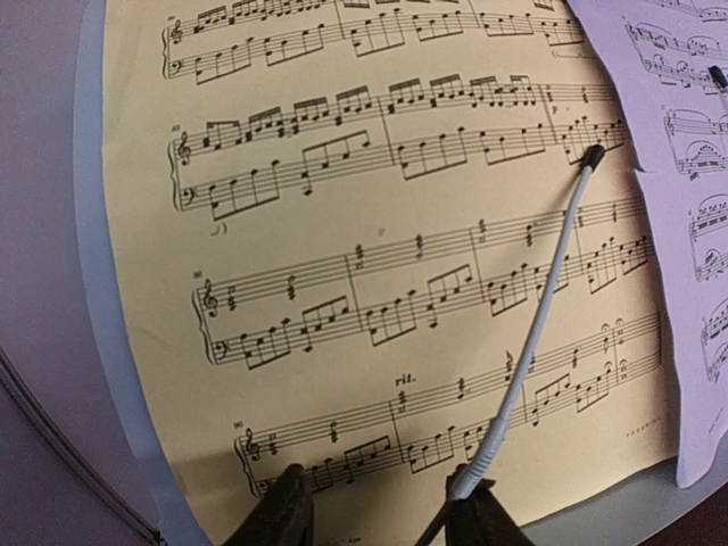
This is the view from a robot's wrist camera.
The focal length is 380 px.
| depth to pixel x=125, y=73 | 3.4 in |
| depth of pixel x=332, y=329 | 3.8 in |
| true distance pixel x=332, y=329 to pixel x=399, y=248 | 1.1 in |
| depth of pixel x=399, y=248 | 3.9 in |
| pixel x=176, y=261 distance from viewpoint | 3.5 in |
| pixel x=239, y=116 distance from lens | 3.6 in |
